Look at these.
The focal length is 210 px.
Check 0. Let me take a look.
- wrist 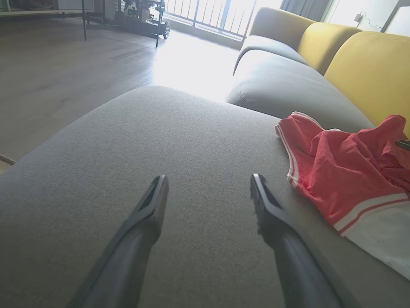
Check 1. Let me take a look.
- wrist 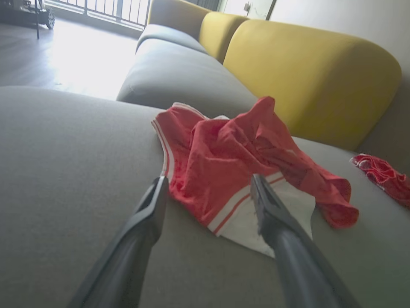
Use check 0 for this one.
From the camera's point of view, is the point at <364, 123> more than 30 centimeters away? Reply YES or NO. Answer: YES.
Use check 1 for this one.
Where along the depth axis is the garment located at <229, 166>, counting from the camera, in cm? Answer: The camera depth at the garment located at <229, 166> is 28 centimeters.
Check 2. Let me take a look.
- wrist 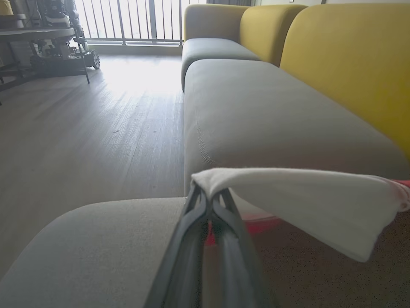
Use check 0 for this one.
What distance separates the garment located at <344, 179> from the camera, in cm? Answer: The photo places the garment located at <344, 179> at a depth of 28 centimeters.
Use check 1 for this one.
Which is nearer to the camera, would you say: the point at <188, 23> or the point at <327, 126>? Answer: Out of the point at <188, 23> and the point at <327, 126>, closest to the camera is the point at <327, 126>.
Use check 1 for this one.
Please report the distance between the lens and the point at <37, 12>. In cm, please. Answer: Along the camera's viewing axis, the point at <37, 12> is 177 centimeters out.
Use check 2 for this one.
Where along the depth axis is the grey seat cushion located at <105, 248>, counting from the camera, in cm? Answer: The grey seat cushion located at <105, 248> lies at roughly 25 centimeters from the camera.
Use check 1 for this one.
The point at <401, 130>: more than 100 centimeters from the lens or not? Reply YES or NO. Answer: NO.
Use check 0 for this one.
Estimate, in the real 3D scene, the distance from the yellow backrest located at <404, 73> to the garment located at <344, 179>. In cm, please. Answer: The real-world distance between the yellow backrest located at <404, 73> and the garment located at <344, 179> is approximately 79 centimeters.
